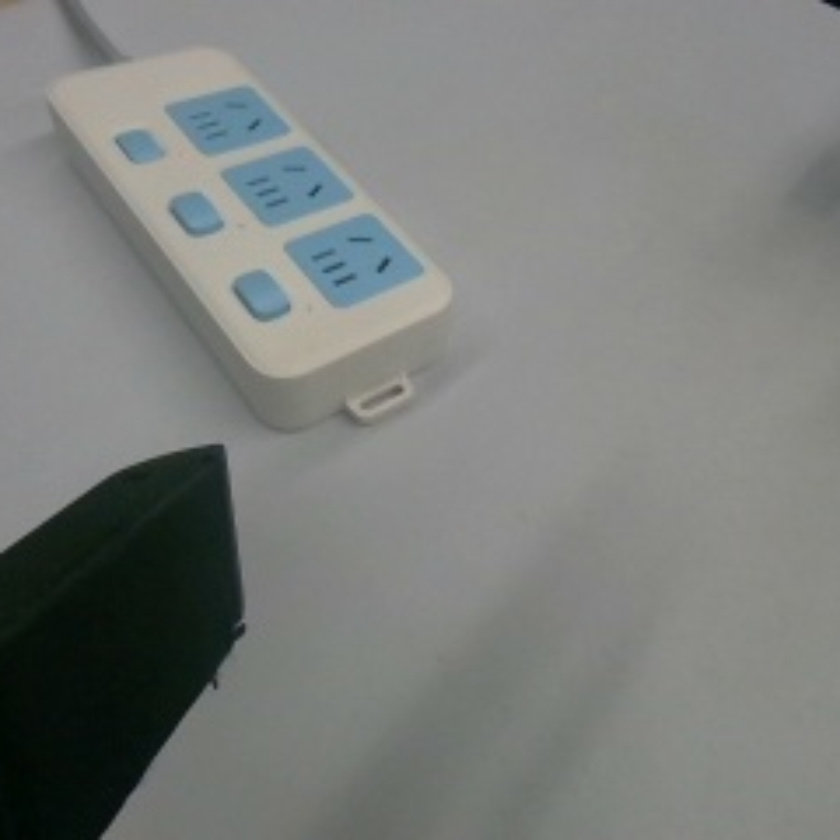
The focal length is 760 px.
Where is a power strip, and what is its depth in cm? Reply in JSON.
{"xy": [309, 292], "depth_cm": 23.6}
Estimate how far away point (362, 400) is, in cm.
24.3
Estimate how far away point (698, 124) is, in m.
0.387
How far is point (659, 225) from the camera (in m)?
0.334
